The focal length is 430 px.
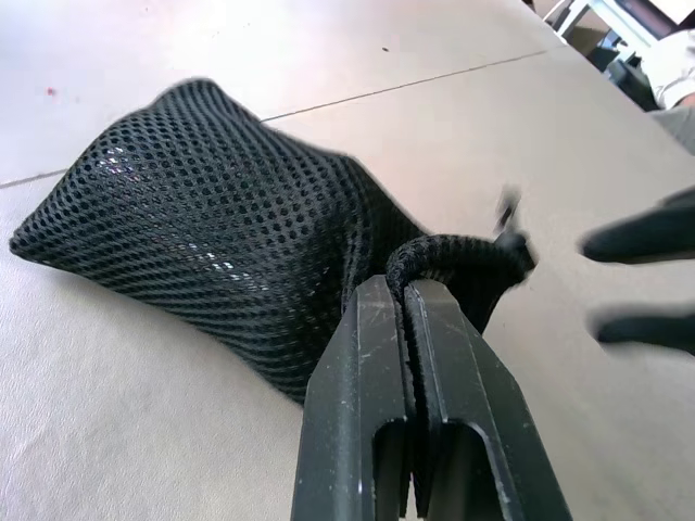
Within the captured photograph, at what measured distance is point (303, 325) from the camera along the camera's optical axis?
115 mm

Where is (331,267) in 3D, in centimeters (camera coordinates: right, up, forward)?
(-0.4, -0.1, 11.7)

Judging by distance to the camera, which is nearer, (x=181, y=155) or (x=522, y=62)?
(x=181, y=155)

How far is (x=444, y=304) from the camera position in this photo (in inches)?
3.01

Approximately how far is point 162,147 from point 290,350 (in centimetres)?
7.8

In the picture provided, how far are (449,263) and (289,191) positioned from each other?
2.05 inches

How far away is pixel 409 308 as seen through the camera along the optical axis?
7.8 cm

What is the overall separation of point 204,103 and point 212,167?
3.6 centimetres

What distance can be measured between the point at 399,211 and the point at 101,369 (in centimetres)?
10.9

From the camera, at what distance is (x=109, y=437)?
130 mm

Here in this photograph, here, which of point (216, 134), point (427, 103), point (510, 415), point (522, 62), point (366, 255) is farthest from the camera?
point (522, 62)

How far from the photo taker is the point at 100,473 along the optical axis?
12.3 centimetres

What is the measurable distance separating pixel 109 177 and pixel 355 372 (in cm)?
11.0

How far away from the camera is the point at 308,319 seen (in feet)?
0.379

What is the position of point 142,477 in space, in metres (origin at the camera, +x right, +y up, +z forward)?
(-0.061, -0.064, 0.127)

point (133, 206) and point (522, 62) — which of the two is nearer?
point (133, 206)

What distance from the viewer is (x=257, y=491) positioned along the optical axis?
137 millimetres

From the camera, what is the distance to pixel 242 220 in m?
0.126

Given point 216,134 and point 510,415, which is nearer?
point 510,415

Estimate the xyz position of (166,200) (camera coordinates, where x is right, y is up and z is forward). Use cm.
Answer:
(-5.5, 1.9, 13.0)

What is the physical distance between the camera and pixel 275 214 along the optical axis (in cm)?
12.5

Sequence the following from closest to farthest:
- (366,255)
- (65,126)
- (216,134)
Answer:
(366,255), (216,134), (65,126)
